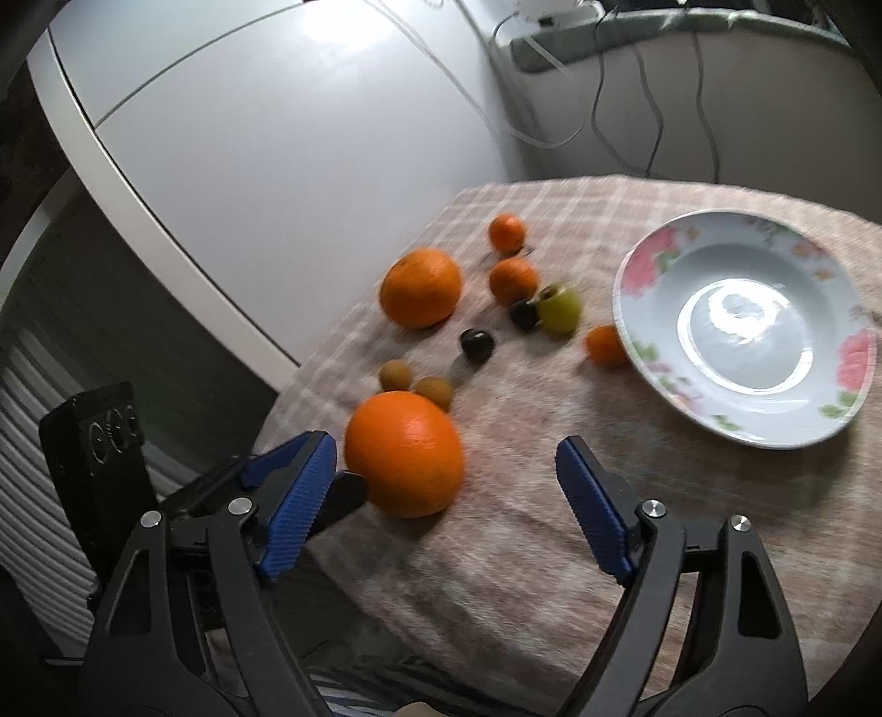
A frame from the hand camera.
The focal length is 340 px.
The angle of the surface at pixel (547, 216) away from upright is 90 degrees.
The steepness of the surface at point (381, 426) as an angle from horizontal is 13 degrees.
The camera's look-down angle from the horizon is 40 degrees.
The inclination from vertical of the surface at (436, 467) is 26 degrees.
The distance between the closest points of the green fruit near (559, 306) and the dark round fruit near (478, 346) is 3 cm.
